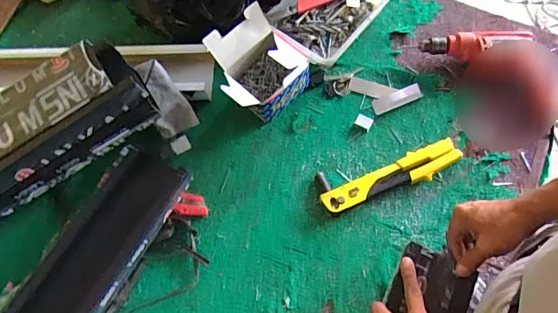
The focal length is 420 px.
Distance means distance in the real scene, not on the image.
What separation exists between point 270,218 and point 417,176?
0.830 ft

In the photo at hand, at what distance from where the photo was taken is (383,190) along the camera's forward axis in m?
0.681

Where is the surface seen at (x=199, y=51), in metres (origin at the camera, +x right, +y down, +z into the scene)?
(-0.145, -0.194, 0.779)

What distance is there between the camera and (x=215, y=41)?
2.240 feet

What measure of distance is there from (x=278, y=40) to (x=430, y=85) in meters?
0.292

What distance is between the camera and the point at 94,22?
892mm

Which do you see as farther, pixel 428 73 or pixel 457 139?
pixel 428 73

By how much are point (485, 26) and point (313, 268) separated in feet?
1.975

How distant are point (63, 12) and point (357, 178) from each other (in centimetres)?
71.1

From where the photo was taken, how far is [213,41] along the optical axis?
0.680 m

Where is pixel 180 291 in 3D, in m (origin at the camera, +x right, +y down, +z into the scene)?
(-0.147, 0.205, 0.673)

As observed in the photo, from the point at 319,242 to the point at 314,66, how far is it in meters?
0.325

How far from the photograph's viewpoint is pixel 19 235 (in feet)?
2.405

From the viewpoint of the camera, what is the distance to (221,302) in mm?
664

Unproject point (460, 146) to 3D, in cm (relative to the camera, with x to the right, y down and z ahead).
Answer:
(31.7, -1.8, 69.5)

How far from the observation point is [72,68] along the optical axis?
658 mm

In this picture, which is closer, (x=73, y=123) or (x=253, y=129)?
(x=73, y=123)

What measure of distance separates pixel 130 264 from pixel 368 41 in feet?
1.893

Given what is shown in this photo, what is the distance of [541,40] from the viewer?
0.747 meters

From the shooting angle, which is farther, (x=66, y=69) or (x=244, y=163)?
(x=244, y=163)

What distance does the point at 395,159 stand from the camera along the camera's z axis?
716 millimetres
